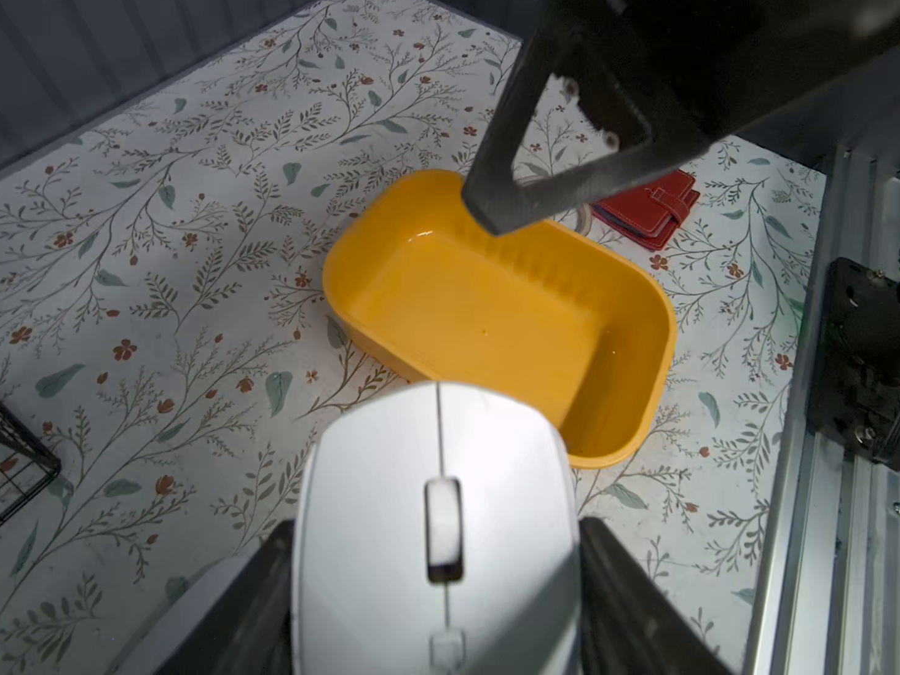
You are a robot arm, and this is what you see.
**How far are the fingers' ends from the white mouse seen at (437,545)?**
0.9 in

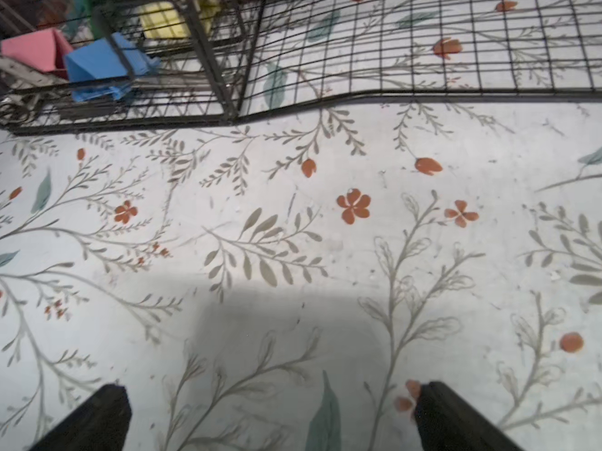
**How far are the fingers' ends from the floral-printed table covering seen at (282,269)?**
2.2 in

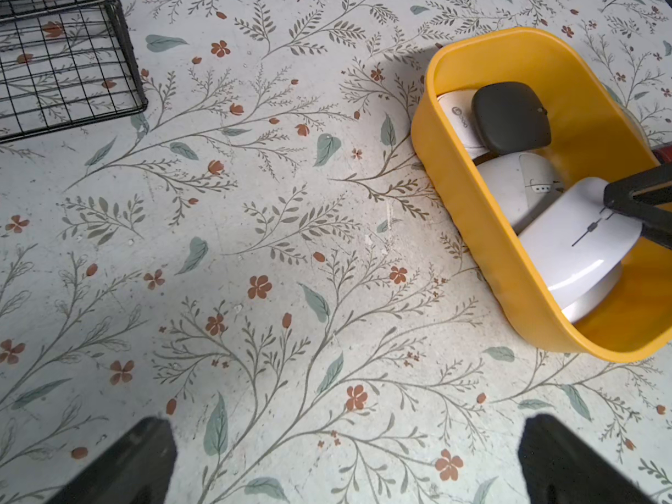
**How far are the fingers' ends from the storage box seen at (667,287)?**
12.5 in

